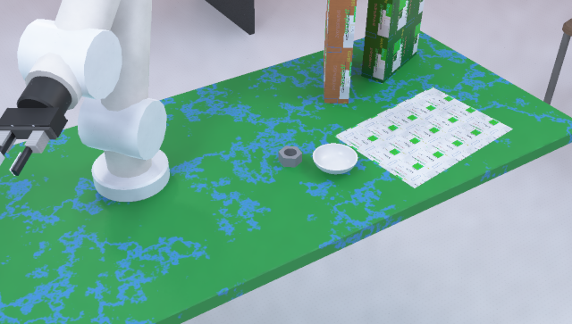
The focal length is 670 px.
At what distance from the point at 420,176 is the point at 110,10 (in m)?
0.617

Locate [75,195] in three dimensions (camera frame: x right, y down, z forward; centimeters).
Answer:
(-37.3, 5.9, 118.1)

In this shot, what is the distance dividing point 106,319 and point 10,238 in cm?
25.5

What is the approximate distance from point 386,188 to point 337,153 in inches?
4.94

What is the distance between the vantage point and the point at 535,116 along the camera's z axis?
139.9 cm

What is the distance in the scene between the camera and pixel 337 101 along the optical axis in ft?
4.677

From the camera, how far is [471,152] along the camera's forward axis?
129.6cm

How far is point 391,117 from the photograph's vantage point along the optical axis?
4.559 ft

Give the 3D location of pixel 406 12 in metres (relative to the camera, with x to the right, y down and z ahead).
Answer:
(0.261, -0.323, 1.460)

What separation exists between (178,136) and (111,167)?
198 millimetres

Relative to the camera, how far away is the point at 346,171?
4.003 feet

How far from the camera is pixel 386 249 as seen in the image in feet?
7.172

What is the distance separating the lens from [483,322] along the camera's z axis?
195.3 centimetres

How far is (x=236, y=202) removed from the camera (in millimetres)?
1171

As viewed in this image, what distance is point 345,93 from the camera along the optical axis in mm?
1413

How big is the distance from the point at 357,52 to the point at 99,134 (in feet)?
2.398

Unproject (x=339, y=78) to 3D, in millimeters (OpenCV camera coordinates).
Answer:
(110, -172, 1392)
